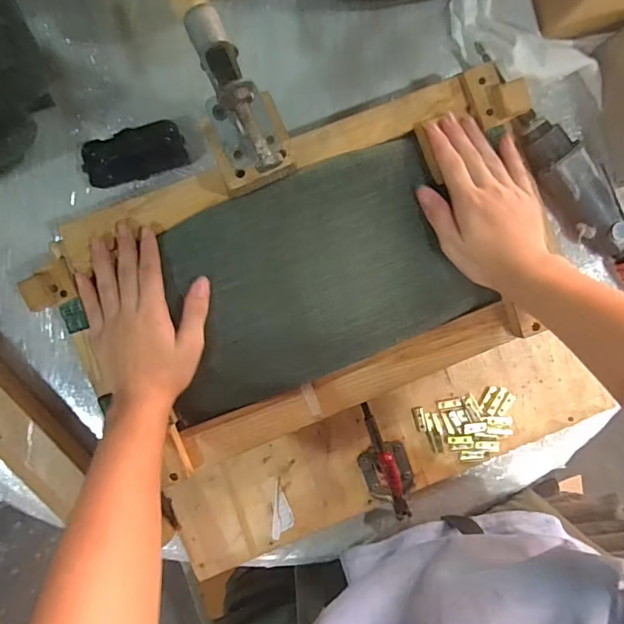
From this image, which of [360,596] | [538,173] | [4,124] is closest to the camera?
[360,596]

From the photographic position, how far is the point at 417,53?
0.536m

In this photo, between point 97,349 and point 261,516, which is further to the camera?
point 261,516

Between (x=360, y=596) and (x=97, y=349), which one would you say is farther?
(x=97, y=349)

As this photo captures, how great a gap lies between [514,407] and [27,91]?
612 millimetres

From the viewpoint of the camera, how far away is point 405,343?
1.602ft

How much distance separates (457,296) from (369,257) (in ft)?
0.337

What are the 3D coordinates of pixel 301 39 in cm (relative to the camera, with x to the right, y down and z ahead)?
(-1.2, -31.1, 52.9)

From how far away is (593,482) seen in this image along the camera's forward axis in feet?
4.051

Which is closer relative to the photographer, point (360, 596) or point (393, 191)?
point (360, 596)

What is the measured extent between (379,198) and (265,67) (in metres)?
0.200

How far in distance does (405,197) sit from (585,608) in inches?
14.19

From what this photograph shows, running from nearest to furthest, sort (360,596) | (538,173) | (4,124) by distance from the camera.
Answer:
(360,596) → (4,124) → (538,173)

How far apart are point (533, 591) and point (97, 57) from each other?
639 mm

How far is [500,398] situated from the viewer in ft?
1.798

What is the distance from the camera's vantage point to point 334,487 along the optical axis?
54.2cm

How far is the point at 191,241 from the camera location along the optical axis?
474mm

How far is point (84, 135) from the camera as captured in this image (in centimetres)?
52.2

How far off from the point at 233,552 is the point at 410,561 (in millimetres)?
246

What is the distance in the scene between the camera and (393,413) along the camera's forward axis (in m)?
0.548

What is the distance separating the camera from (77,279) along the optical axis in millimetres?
472

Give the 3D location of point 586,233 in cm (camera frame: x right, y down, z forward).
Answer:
(32.0, -9.1, 54.1)

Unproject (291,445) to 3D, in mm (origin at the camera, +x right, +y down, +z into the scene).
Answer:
(-23, 156, 541)
